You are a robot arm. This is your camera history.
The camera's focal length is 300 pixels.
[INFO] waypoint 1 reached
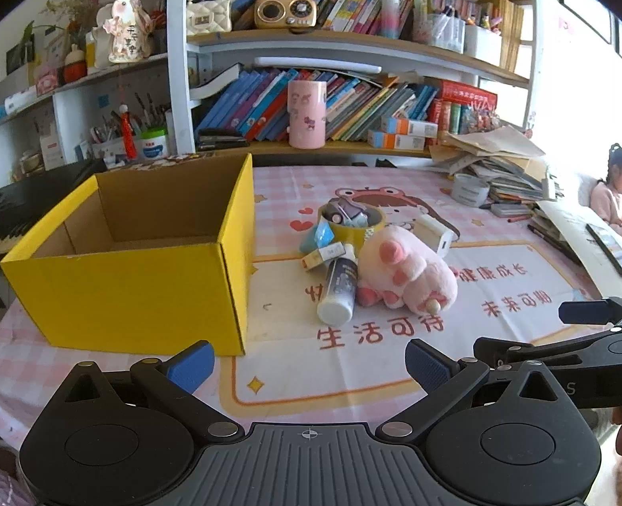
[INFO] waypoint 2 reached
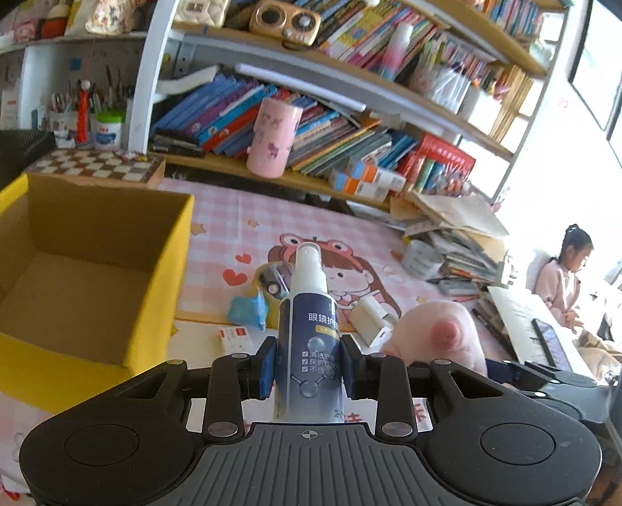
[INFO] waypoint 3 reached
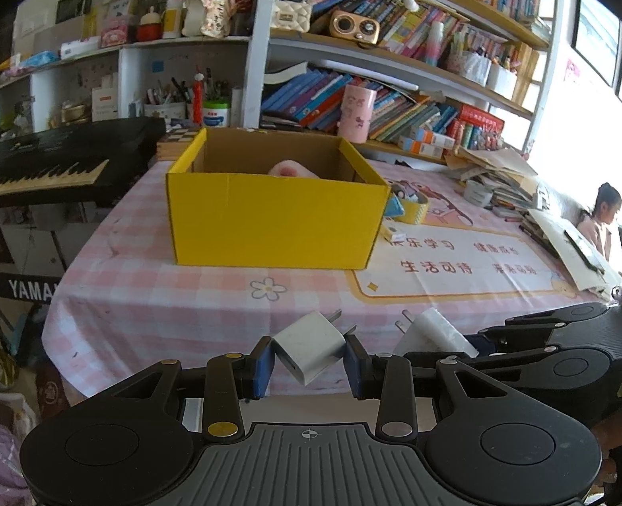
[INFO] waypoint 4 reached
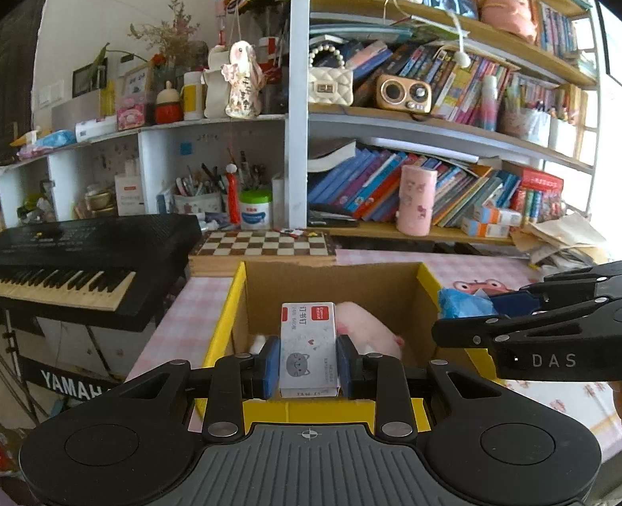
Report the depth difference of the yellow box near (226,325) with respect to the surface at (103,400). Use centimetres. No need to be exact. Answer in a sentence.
The yellow box near (226,325) is farther from the camera than the surface at (103,400) by 20 centimetres.

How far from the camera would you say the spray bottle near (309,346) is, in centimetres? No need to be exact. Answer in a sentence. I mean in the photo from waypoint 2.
The spray bottle near (309,346) has a depth from the camera of 12 centimetres.

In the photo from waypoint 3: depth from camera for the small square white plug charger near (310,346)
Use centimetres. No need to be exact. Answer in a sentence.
The small square white plug charger near (310,346) lies at roughly 13 centimetres from the camera.

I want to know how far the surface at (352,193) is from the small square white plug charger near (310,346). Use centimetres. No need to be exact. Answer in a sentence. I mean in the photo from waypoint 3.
A string stretched from the surface at (352,193) to the small square white plug charger near (310,346) would measure 21 centimetres.

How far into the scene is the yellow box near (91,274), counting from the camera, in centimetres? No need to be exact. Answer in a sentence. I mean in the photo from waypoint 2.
The image puts the yellow box near (91,274) at a depth of 29 centimetres.

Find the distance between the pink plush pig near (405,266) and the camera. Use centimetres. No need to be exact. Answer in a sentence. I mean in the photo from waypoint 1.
The pink plush pig near (405,266) lies at roughly 26 centimetres from the camera.

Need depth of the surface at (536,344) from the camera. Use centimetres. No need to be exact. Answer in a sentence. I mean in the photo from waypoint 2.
From where the picture was taken, the surface at (536,344) is about 41 centimetres away.

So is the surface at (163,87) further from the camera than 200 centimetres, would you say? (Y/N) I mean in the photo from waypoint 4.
N

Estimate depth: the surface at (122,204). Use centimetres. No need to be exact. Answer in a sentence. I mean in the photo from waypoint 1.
The camera is separated from the surface at (122,204) by 35 centimetres.

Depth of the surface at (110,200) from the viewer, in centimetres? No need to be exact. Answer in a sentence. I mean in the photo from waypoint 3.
The z-distance from the camera to the surface at (110,200) is 48 centimetres.

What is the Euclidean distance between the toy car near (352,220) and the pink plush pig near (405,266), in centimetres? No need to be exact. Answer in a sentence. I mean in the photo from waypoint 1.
A string stretched from the toy car near (352,220) to the pink plush pig near (405,266) would measure 13 centimetres.

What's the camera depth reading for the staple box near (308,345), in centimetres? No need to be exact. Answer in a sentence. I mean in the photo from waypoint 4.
The staple box near (308,345) appears at a camera distance of 14 centimetres.

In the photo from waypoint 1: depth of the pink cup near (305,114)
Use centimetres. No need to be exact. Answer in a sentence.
Measured from the camera, the pink cup near (305,114) is 61 centimetres away.

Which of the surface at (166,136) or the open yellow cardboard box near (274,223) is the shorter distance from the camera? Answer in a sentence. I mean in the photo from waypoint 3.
Between the surface at (166,136) and the open yellow cardboard box near (274,223), the lens is nearest to the open yellow cardboard box near (274,223).

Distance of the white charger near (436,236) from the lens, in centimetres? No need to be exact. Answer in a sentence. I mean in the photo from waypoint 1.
The white charger near (436,236) appears at a camera distance of 36 centimetres.

